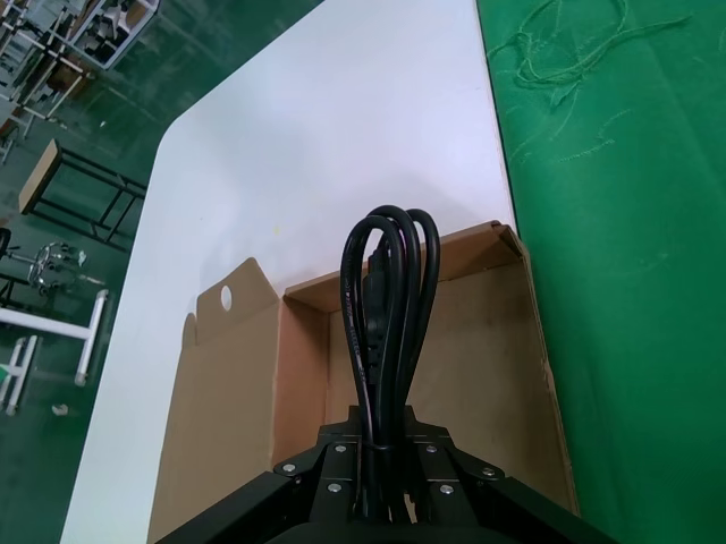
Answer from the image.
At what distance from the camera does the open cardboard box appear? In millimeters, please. 322 mm.
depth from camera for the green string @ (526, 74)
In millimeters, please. 339 mm.
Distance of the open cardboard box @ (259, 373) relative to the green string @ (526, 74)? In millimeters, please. 303 mm.
